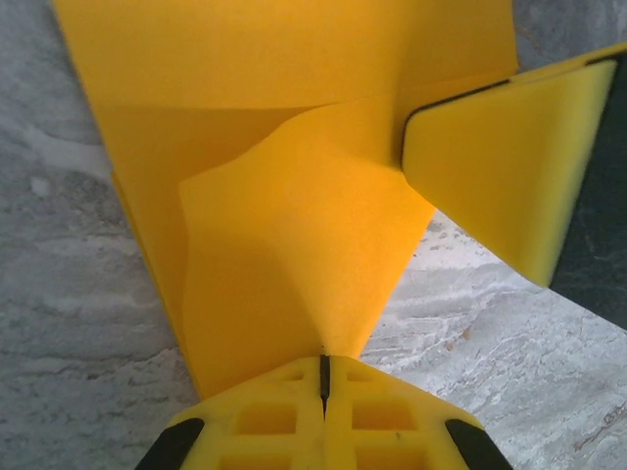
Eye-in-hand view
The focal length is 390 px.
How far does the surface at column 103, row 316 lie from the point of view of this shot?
Around 6.8 cm.
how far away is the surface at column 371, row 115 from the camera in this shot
Around 8.2 cm.
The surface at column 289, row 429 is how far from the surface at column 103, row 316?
Around 3.9 cm.
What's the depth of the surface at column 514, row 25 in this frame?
Around 10.1 cm.
